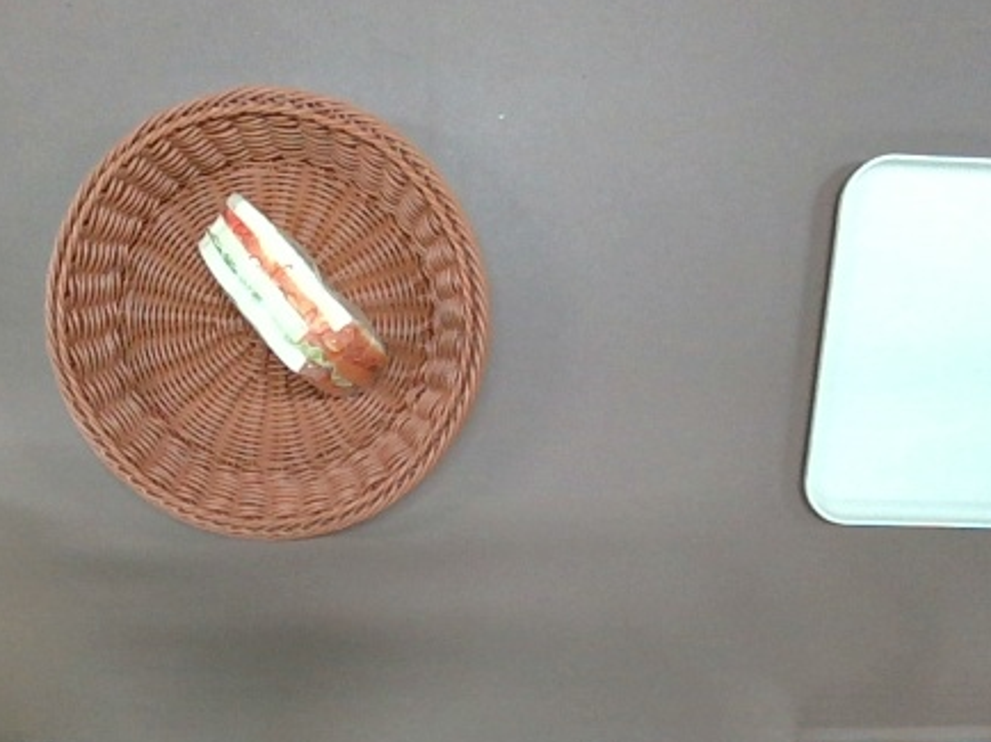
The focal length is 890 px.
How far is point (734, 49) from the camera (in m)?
0.603
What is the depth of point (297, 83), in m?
0.606
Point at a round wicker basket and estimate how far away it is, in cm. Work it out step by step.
Location: (124, 409)
Edge pixels: (107, 154), (427, 474)
Size in the image = sqrt((427 - 107)^2 + (474 - 154)^2) = 453 px
Real size: about 29.4 cm
Distance from the camera = focal length * real size / size in the image = 890 * 29.4 / 453 = 57.8 cm
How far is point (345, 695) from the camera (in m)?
0.693
